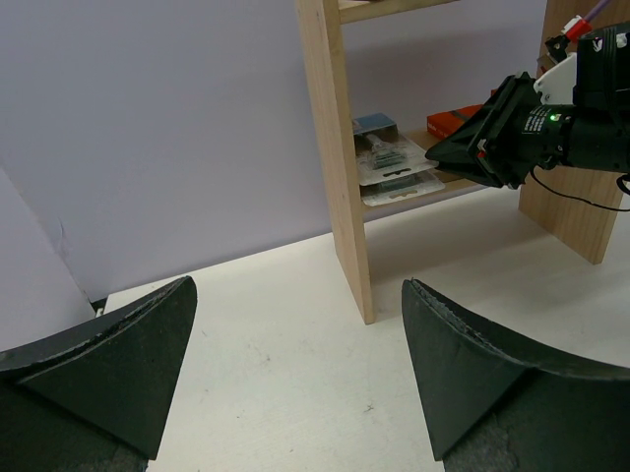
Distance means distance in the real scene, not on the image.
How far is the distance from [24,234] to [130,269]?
18.9cm

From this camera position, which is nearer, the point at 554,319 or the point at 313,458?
the point at 313,458

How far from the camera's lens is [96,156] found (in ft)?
2.102

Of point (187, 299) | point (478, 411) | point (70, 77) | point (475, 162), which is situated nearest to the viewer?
point (478, 411)

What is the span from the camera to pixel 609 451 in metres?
0.050

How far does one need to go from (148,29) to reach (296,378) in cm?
54.9

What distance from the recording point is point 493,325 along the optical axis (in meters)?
0.096

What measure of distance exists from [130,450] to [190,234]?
2.262 feet

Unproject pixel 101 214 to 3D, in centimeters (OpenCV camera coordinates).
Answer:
(-38.1, -4.6, 69.4)

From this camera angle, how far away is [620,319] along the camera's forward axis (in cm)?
52.5

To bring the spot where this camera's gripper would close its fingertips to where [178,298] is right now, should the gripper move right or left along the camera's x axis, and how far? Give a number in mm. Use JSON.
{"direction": "left", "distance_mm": 40}

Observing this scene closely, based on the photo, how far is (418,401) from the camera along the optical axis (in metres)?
0.478

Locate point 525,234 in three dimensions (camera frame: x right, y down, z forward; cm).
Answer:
(39.2, -1.1, 71.0)

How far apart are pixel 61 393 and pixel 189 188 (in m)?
0.673

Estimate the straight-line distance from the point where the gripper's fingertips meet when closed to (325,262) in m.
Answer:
0.597

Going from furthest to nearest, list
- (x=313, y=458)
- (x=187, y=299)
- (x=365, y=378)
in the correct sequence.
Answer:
(x=365, y=378), (x=313, y=458), (x=187, y=299)

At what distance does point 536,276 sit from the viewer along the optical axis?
2.028ft

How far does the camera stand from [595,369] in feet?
0.216

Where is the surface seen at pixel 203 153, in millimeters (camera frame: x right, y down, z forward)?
(-193, -153, 681)

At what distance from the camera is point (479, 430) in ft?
0.263

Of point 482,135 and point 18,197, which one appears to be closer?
point 482,135

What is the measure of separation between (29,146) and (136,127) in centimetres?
16.7

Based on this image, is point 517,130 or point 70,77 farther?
point 70,77

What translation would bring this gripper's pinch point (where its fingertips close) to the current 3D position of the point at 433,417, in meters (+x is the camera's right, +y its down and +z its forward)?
(0.040, 0.034, -0.038)

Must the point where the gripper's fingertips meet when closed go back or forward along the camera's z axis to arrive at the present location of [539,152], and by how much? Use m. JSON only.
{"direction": "forward", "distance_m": 0.220}

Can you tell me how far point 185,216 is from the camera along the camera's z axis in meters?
0.735

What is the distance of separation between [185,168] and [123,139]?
10.8cm
